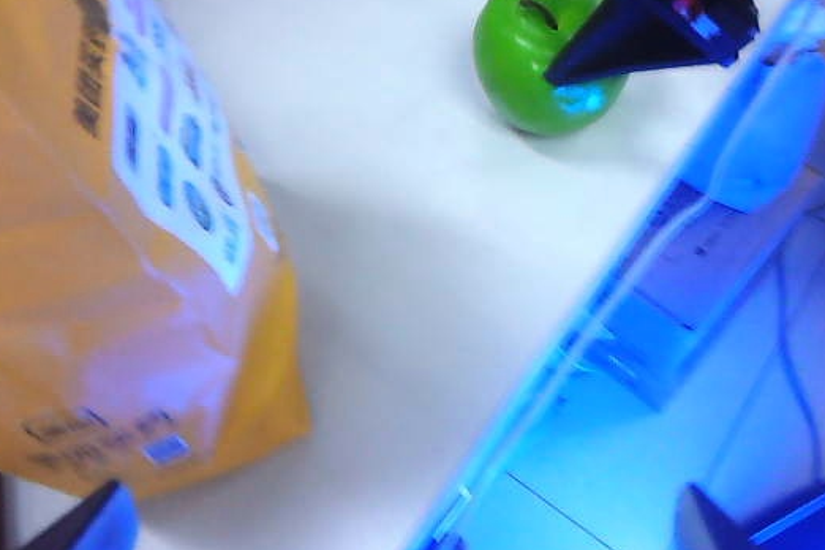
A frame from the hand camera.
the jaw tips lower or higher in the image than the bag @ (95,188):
lower
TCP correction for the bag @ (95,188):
left by 2.9 inches and up by 0.2 inches
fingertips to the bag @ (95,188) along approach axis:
3.0 inches
